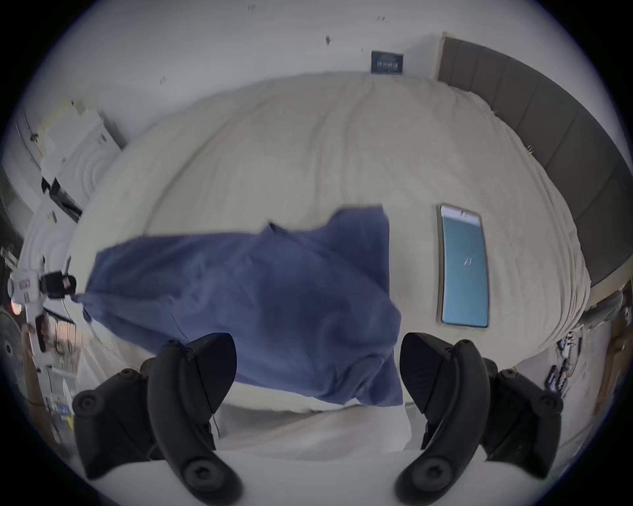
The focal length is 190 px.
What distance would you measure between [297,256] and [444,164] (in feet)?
0.978

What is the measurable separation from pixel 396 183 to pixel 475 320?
0.213 meters

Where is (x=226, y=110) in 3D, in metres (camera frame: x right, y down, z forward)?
(-0.301, -0.476, 0.456)

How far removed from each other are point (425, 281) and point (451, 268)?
4.0 centimetres

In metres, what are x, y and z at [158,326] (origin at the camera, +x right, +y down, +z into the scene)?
(-0.227, 0.105, 0.193)

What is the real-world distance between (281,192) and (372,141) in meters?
0.190

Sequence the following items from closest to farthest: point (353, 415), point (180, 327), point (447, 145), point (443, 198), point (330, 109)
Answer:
point (353, 415) < point (180, 327) < point (443, 198) < point (447, 145) < point (330, 109)

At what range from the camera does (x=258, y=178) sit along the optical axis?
27.5 cm

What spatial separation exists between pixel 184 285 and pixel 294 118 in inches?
15.60

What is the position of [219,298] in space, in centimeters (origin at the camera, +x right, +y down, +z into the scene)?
(-11.4, 5.3, 19.7)

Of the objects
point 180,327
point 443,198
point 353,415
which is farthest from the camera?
point 443,198

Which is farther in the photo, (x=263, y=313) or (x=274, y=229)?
(x=274, y=229)

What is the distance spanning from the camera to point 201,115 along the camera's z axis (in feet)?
1.643

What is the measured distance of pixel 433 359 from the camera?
65 mm

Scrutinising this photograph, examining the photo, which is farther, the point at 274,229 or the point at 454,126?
the point at 454,126

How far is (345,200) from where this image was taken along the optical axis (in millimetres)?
240

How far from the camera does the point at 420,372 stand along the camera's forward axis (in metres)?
0.073

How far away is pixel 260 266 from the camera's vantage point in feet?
0.681

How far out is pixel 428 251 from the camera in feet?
0.672

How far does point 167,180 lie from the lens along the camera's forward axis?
0.316 meters

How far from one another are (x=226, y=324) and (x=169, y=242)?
0.593ft

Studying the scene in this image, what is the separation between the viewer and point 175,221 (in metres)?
0.263

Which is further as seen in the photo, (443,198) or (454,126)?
(454,126)
